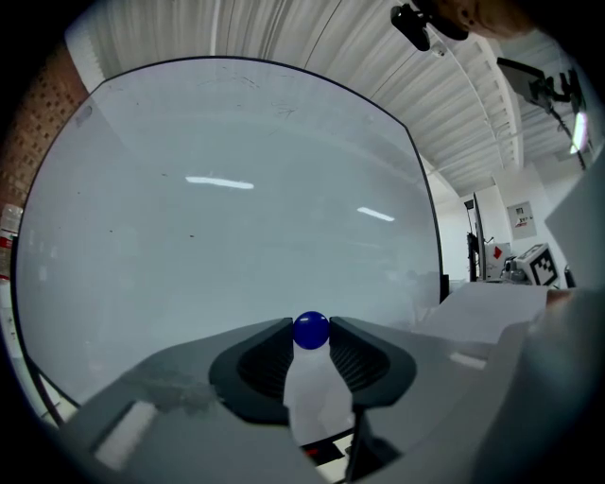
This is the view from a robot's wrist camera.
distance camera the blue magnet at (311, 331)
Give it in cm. 9.3 cm
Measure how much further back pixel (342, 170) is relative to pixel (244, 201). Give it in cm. 6.4 cm
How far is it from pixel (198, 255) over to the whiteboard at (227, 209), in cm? 6.1 cm
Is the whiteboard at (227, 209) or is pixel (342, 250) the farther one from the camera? Pixel (342, 250)
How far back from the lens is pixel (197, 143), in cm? 14.5 cm
